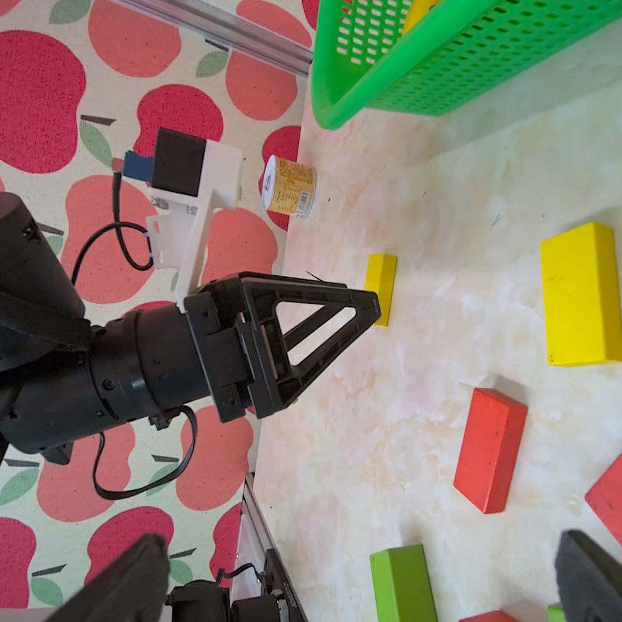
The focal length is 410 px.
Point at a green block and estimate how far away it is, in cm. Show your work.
Pixel: (404, 603)
Opposite edges: (376, 611), (434, 600)
Apparent size = √((434 − 376)² + (611 − 600)²) = 59 px
Actual size ≈ 4.0 cm
Distance = focal length × actual size ÷ apparent size = 410 × 4.0 ÷ 59 = 27.8 cm
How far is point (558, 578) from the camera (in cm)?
9.4
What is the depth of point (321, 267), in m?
0.546
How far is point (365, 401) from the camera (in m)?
0.389
